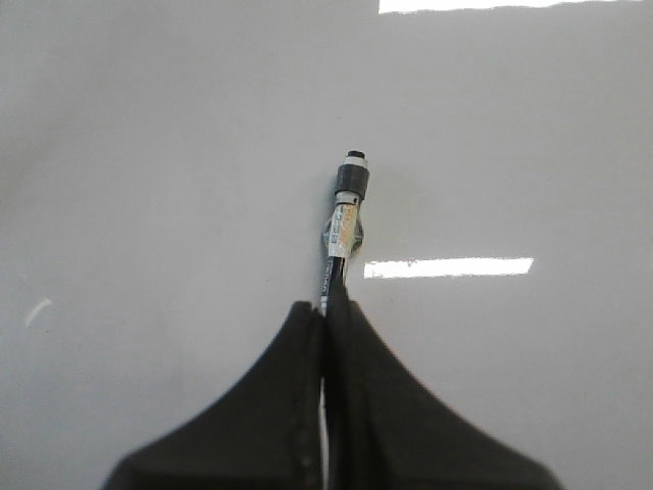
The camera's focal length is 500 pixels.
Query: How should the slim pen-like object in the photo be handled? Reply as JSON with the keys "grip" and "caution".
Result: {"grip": "hold it across the middle of its body", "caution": "avoid squeezing too hard or pulling the cap off"}
Query: Is point (238, 424) nearer the camera than point (132, 231), or is it the reverse?
Result: Point (238, 424)
Query: distance camera the black marker at (345, 230)
(Unit: cm) A rough figure will do.
Result: 36 cm
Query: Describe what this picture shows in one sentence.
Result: A slim marker-like object with a dark cap lies between dark gripper fingers against a glossy pale surface with bright light reflections.
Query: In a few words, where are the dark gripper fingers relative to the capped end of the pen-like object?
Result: Below it in the picture
Query: What is the distance between the camera and point (546, 34), in cm? A rough figure will do.
Result: 40 cm
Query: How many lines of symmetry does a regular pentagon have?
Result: A regular pentagon has five lines of symmetry.
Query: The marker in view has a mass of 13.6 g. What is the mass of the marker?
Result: 13.6 g
